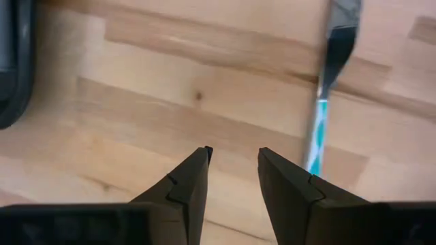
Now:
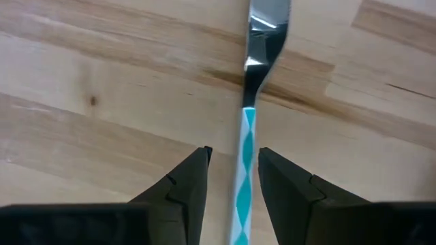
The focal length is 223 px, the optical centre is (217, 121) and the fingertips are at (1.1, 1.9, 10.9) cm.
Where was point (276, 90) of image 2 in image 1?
[345, 87]
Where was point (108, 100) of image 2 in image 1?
[211, 96]
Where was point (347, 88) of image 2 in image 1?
[403, 85]
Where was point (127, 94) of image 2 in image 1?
[225, 91]
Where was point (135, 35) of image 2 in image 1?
[237, 47]
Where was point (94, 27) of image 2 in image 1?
[207, 43]
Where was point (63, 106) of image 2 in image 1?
[176, 101]
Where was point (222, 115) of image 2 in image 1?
[300, 106]
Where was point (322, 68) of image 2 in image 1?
[382, 69]
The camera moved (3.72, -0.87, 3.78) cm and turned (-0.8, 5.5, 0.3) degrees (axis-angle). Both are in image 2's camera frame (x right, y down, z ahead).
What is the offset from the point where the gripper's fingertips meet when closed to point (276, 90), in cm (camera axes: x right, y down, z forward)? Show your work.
Match in image 1: (345, 87)
Lens distortion: small
Without the rotation = (345, 87) rotated by (0.8, -5.5, -0.3) degrees = (318, 85)
Shift in x = 318 − 276 = 42 px
Pixels from centre = 318 − 217 = 101 px
Depth = (focal length × move right − pixels from centre × move ahead) ÷ shift = (223 × 3.72 − 101 × 3.78) ÷ 42 = (829.56 − 381.78) ÷ 42 = 447.78 ÷ 42 = 10.7 cm
Right of the camera = (x − centre x) × depth ÷ focal length = (276 − 217) × 10.7 ÷ 223 = 2.8 cm
Down from the camera = (y − centre y) × depth ÷ focal length = (90 − 121) × 10.7 ÷ 223 = -1.5 cm
From the fingertips = (right, down, depth) − fingertips = (2.8, -1.5, 10.7) − (1.1, 1.9, 10.9) = (1.7, -3.4, -0.2) cm
If I closed now, would that point be between the fingertips? no
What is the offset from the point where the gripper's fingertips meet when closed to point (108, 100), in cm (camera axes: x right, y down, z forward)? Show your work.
Match in image 1: (211, 96)
Lens distortion: small
Without the rotation = (211, 96) rotated by (0.8, -5.5, -0.3) degrees = (189, 93)
Shift in x = 189 − 108 = 81 px
Pixels from centre = 189 − 217 = -28 px
Depth = (focal length × move right − pixels from centre × move ahead) ÷ shift = (223 × 3.72 − (-28) × 3.78) ÷ 81 = (829.56 − (-105.84)) ÷ 81 = 935.4 ÷ 81 = 11.5 cm
Right of the camera = (x − centre x) × depth ÷ focal length = (108 − 217) × 11.5 ÷ 223 = -5.6 cm
Down from the camera = (y − centre y) × depth ÷ focal length = (100 − 121) × 11.5 ÷ 223 = -1.1 cm
From the fingertips = (right, down, depth) − fingertips = (-5.6, -1.1, 11.5) − (1.1, 1.9, 10.9) = (-6.7, -3.0, 0.6) cm
If I closed now, would that point be between the fingertips? no
